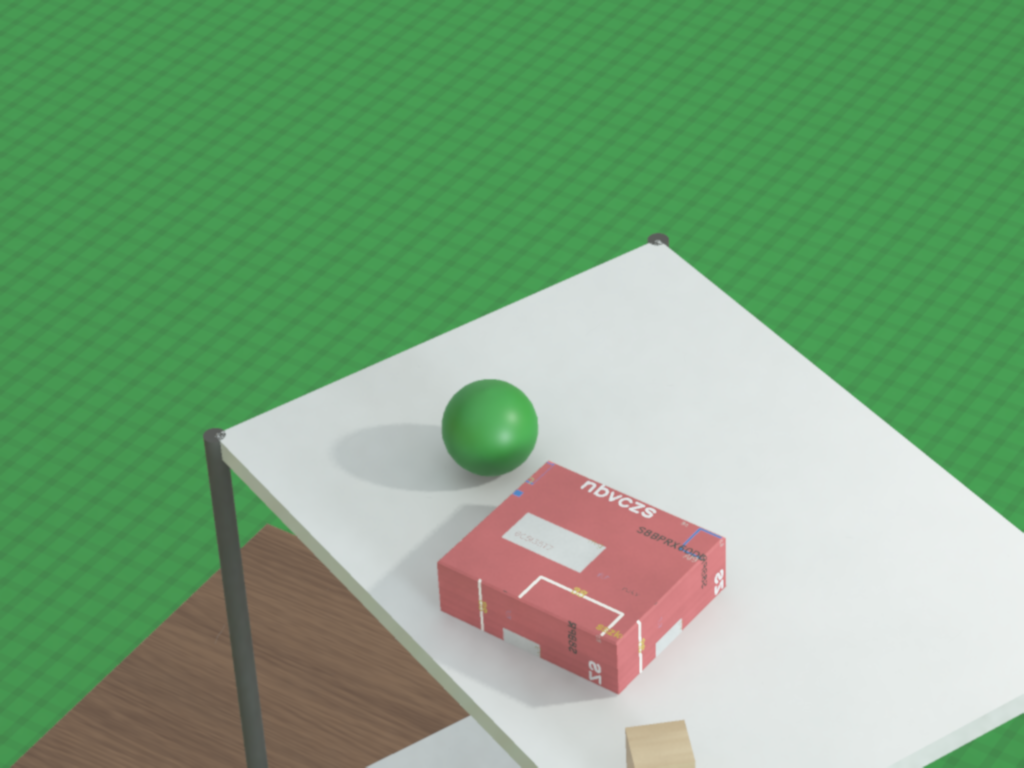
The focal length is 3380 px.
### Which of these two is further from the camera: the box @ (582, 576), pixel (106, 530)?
pixel (106, 530)

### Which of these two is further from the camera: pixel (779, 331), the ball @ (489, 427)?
pixel (779, 331)

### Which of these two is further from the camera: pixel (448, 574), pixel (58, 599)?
pixel (58, 599)

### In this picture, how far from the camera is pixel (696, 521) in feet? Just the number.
4.5

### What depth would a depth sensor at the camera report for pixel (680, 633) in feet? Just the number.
4.3

